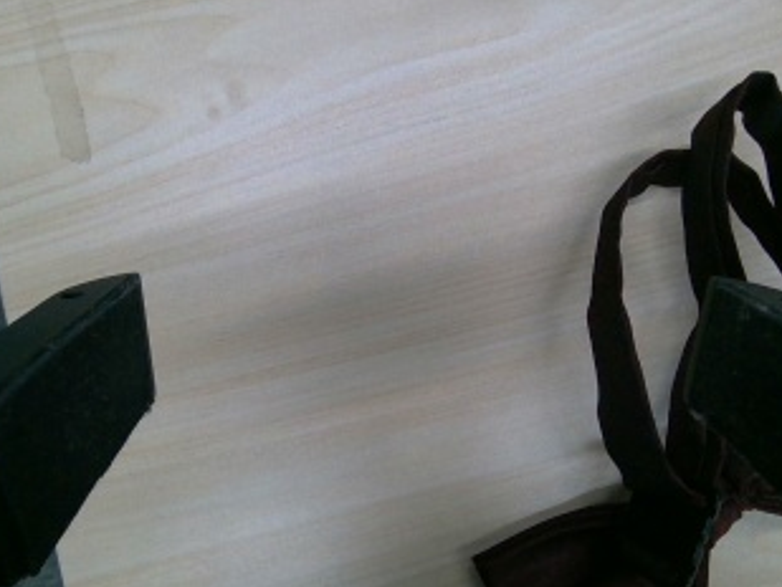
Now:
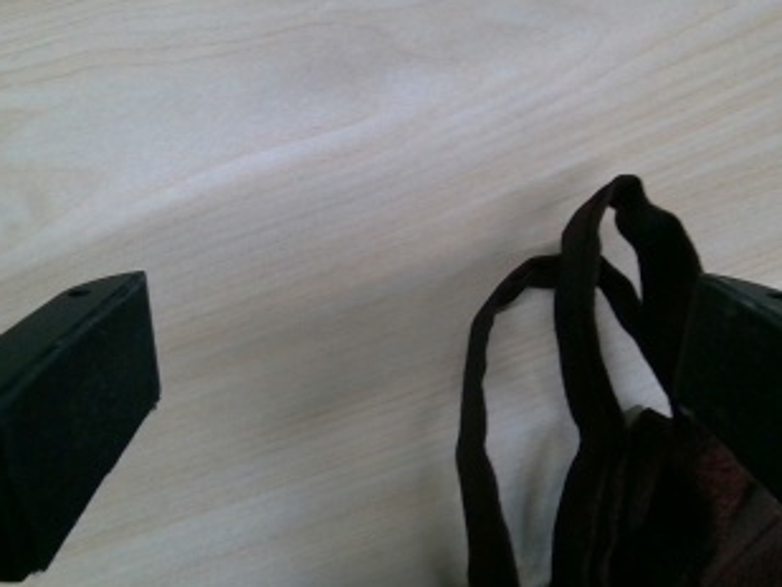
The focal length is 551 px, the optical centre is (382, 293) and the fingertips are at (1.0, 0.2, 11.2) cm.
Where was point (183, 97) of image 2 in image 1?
[360, 10]
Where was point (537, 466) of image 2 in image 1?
[656, 342]
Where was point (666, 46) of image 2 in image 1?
out of view
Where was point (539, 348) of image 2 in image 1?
[662, 239]
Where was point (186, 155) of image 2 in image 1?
[360, 58]
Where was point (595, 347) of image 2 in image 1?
[729, 237]
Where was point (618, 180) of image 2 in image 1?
[752, 77]
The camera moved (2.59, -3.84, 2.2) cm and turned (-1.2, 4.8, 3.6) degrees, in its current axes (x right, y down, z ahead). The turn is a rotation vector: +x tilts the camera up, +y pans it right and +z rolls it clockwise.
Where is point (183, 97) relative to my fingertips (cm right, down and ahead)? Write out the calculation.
In image 1: (360, 10)
Lens distortion: small
Without the rotation = (360, 10) rotated by (1.2, -4.8, -3.6) degrees = (295, -4)
Parallax in x = 295 - 183 = 112 px
Pixels from centre = 295 - 382 = -87 px
Depth = (focal length * move right - pixels from centre * move ahead) / parallax = (551 * 2.59 - (-87) * 2.2) / 112 = (1427.09 - (-191.4)) / 112 = 1618.49 / 112 = 14.5 cm
Right of the camera = (x - centre x) * depth / focal length = (183 - 382) * 14.5 / 551 = -5.2 cm
Down from the camera = (y - centre y) * depth / focal length = (97 - 293) * 14.5 / 551 = -5.2 cm
From the fingertips = (right, down, depth) - fingertips = (-5.2, -5.2, 14.5) - (1.0, 0.2, 11.2) = (-6.2, -5.4, 3.3) cm
Would closing now pinch that exact spot? no
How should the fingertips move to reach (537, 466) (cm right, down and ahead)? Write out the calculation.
In image 1: (656, 342)
Lens distortion: small
Without the rotation = (656, 342) rotated by (1.2, -4.8, -3.6) degrees = (602, 314)
Parallax in y = 314 - 466 = -152 px
Pixels from centre = 314 - 293 = 21 px
Depth = (focal length * move down - pixels from centre * move ahead) / parallax = (551 * (-3.84) - 21 * 2.2) / (-152) = (-2115.84 - 46.2) / (-152) = -2162.04 / (-152) = 14.2 cm
Right of the camera = (x - centre x) * depth / focal length = (537 - 382) * 14.2 / 551 = 4.0 cm
Down from the camera = (y - centre y) * depth / focal length = (466 - 293) * 14.2 / 551 = 4.5 cm
From the fingertips = (right, down, depth) - fingertips = (4.0, 4.5, 14.2) - (1.0, 0.2, 11.2) = (3.0, 4.3, 3.0) cm
Would closing now pinch that exact spot? no
